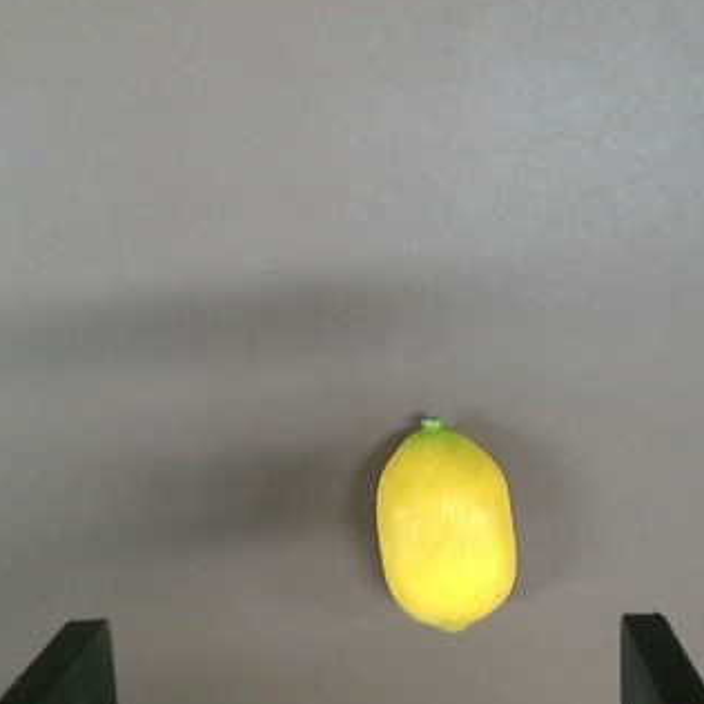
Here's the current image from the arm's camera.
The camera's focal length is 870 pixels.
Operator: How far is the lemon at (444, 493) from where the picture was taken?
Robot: 36 centimetres from the camera.
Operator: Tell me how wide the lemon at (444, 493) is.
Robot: I'd estimate 6 centimetres.
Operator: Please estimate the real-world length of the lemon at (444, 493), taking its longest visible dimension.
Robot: It's 9 centimetres long.
